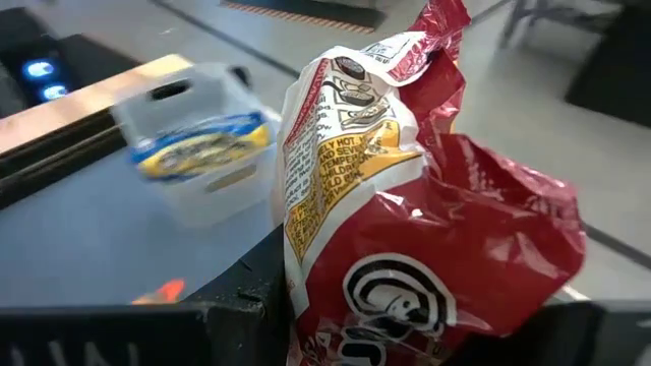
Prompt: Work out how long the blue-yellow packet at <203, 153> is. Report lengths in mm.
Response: about 115 millimetres

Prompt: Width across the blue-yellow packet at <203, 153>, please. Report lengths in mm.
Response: about 43 millimetres

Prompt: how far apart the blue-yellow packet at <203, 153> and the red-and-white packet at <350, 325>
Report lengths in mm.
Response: about 256 millimetres

